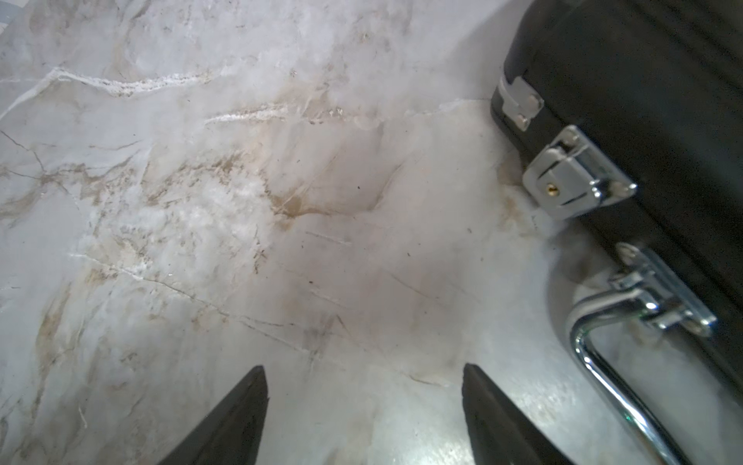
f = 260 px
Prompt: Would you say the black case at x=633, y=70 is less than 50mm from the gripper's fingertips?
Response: no

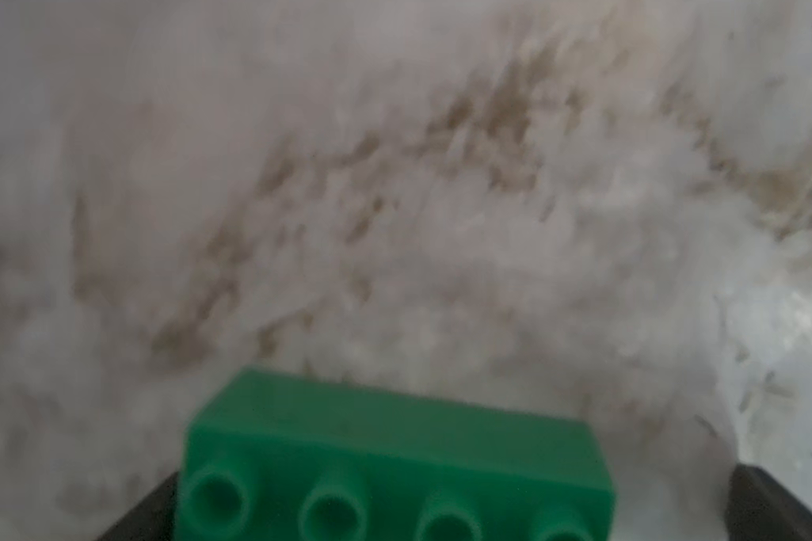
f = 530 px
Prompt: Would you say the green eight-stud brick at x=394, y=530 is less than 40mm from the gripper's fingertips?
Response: yes

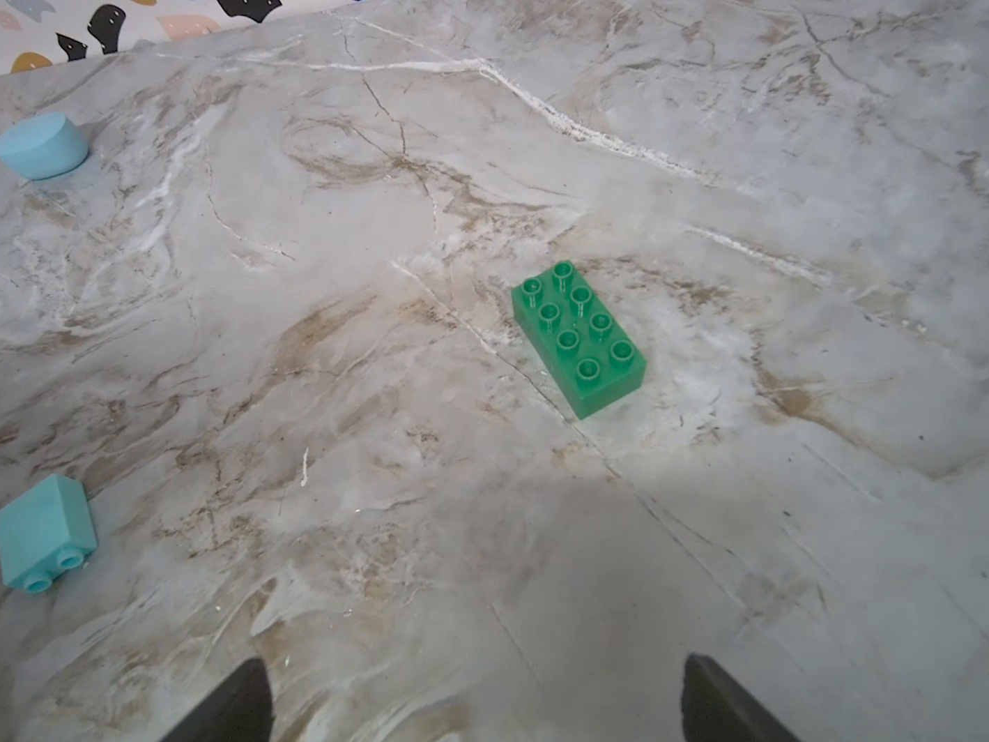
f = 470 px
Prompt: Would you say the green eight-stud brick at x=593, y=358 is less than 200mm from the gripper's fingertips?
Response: yes

